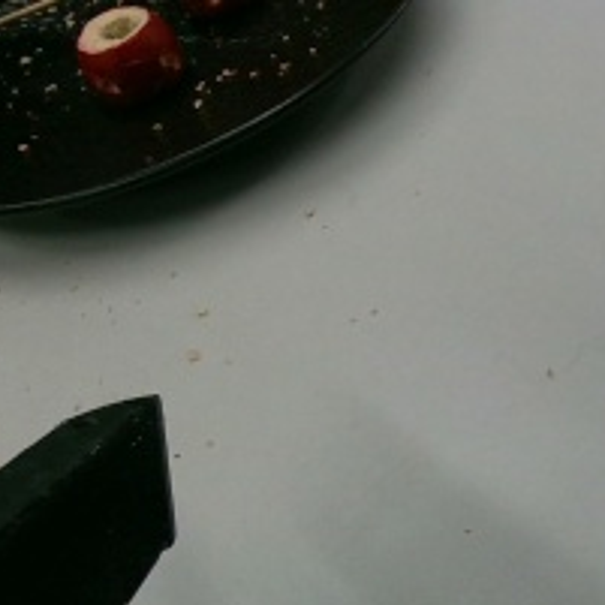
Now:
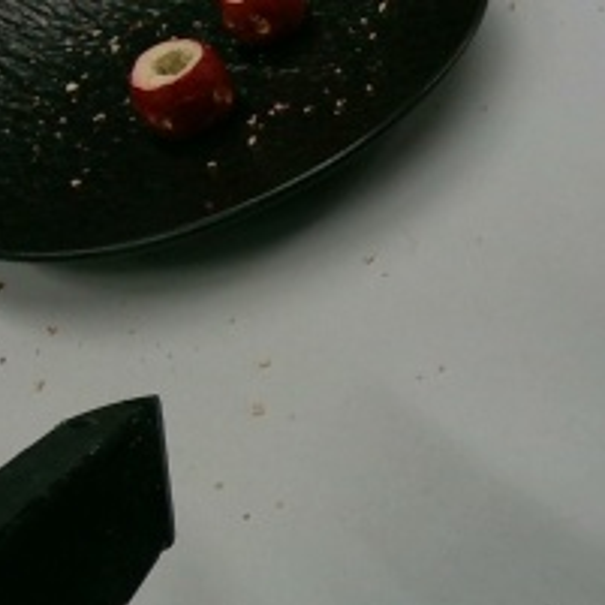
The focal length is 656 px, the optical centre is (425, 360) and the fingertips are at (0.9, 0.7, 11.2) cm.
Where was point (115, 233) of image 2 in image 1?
[57, 188]
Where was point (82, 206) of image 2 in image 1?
[27, 167]
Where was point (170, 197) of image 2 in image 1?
[114, 156]
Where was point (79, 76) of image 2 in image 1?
[33, 50]
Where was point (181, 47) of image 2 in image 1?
[129, 14]
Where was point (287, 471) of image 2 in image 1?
[221, 413]
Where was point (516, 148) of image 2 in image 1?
[456, 107]
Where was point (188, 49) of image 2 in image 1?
[135, 16]
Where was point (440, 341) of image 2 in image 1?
[378, 288]
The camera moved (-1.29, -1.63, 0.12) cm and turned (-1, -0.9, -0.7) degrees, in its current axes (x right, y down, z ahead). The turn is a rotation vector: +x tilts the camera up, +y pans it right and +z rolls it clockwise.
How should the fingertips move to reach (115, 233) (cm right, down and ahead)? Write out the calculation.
Same point in image 1: (57, 188)
Lens distortion: small
Without the rotation = (57, 188) rotated by (1, 0.9, 0.7) degrees = (71, 173)
Disparity in y = 173 − 233 = -60 px
Pixels from centre = 173 − 360 = -187 px
Depth = (focal length × move down − pixels from centre × move ahead) / disparity = (656 × (-1.63) − (-187) × 0.12) / (-60) = (-1069.28 − (-22.44)) / (-60) = -1046.84 / (-60) = 17.4 cm
Right of the camera = (x − centre x) × depth / focal length = (115 − 425) × 17.4 / 656 = -8.2 cm
Down from the camera = (y − centre y) × depth / focal length = (233 − 360) × 17.4 / 656 = -3.4 cm
From the fingertips = (right, down, depth) − fingertips = (-8.2, -3.4, 17.4) − (0.9, 0.7, 11.2) = (-9.1, -4.1, 6.2) cm
Would closing now pinch that exact spot? no
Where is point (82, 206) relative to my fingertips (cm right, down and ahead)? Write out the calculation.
Same point in image 1: (27, 167)
Lens distortion: small
Without the rotation = (27, 167) rotated by (1, 0.9, 0.7) degrees = (41, 152)
Disparity in y = 152 − 206 = -54 px
Pixels from centre = 152 − 360 = -208 px
Depth = (focal length × move down − pixels from centre × move ahead) / disparity = (656 × (-1.63) − (-208) × 0.12) / (-54) = (-1069.28 − (-24.96)) / (-54) = -1044.32 / (-54) = 19.3 cm
Right of the camera = (x − centre x) × depth / focal length = (82 − 425) × 19.3 / 656 = -10.1 cm
Down from the camera = (y − centre y) × depth / focal length = (206 − 360) × 19.3 / 656 = -4.5 cm
From the fingertips = (right, down, depth) − fingertips = (-10.1, -4.5, 19.3) − (0.9, 0.7, 11.2) = (-11.0, -5.2, 8.1) cm
Would closing now pinch that exact spot? no
